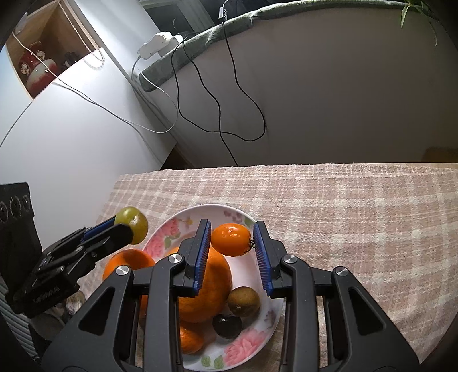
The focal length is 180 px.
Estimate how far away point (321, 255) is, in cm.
13.6
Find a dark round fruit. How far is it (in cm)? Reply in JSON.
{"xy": [227, 325], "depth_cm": 10.6}
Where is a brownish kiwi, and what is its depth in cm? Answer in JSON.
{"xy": [244, 301], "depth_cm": 10.6}
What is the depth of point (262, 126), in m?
0.51
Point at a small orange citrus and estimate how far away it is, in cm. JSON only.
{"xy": [231, 239], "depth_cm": 11.4}
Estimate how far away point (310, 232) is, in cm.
15.6
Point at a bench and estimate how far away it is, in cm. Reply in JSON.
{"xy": [358, 206], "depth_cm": 14.4}
